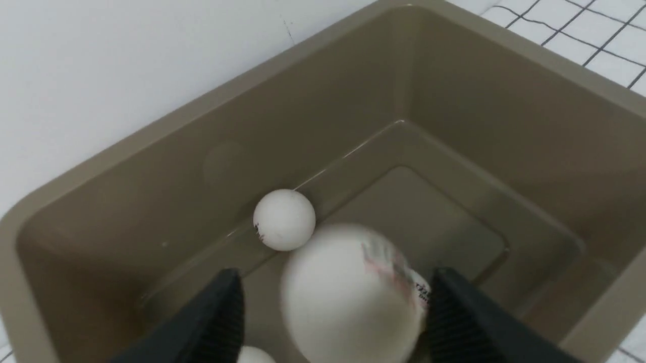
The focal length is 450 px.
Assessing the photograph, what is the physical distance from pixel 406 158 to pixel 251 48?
0.498 feet

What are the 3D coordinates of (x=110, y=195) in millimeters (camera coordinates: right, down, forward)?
(-112, 4, 240)

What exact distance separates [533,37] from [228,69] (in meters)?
0.32

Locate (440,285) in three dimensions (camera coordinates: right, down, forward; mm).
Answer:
(27, 22, 104)

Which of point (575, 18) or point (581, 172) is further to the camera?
point (575, 18)

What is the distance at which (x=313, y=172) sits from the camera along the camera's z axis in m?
0.34

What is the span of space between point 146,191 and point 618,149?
0.27m

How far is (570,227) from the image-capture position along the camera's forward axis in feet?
1.00

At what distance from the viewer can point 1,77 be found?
0.635 ft

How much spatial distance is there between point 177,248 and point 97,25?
14.1 centimetres

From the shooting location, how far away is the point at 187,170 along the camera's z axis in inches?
10.36

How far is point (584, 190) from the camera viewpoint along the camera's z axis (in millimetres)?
285

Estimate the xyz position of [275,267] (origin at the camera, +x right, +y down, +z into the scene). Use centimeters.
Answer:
(-3.4, 5.4, 30.8)

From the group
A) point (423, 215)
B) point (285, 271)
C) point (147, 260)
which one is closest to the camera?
point (147, 260)

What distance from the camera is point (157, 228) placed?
0.27 meters

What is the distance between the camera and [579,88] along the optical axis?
10.34 inches

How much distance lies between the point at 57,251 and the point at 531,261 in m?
0.28

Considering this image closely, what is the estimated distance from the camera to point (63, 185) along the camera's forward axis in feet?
0.77

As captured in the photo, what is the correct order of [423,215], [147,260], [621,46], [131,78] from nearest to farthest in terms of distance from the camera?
[131,78] → [147,260] → [423,215] → [621,46]

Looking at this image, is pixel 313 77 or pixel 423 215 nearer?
pixel 313 77

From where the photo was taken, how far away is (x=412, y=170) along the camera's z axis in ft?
1.15

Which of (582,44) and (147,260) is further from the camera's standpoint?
(582,44)

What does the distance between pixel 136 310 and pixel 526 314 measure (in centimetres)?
23.9
